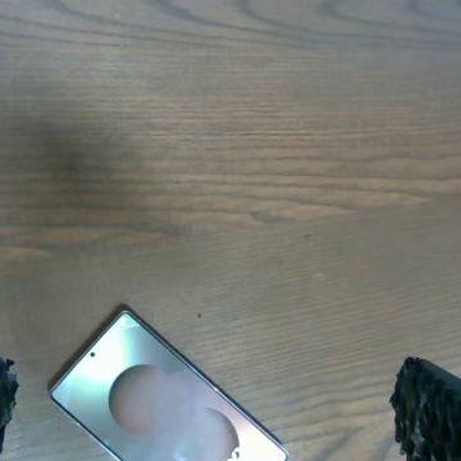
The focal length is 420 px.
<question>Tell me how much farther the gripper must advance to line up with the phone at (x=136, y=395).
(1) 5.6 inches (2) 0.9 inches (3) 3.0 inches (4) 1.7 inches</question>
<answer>1</answer>
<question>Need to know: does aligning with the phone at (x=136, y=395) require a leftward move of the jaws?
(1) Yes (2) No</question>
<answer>1</answer>
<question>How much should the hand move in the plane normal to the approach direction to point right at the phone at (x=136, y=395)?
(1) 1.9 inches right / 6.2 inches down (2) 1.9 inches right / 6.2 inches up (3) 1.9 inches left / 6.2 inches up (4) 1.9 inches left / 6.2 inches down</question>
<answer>4</answer>
